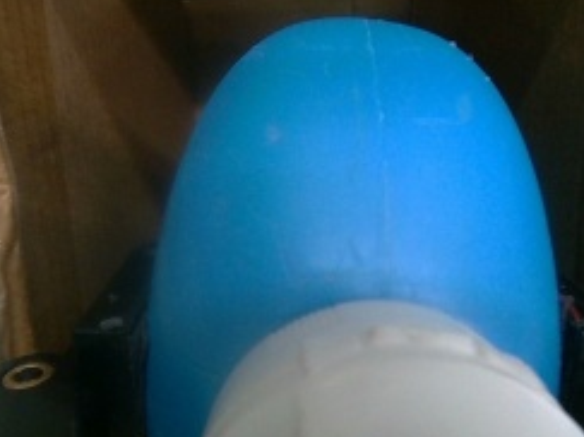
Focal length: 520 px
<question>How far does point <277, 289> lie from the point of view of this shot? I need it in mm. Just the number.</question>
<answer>70</answer>
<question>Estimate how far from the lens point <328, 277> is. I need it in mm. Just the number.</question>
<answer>70</answer>
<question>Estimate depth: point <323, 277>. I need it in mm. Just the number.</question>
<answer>70</answer>
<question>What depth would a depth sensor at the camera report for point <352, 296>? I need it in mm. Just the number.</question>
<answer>69</answer>
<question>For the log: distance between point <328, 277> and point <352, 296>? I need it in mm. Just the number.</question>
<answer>4</answer>
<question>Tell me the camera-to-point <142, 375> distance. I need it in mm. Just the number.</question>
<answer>79</answer>
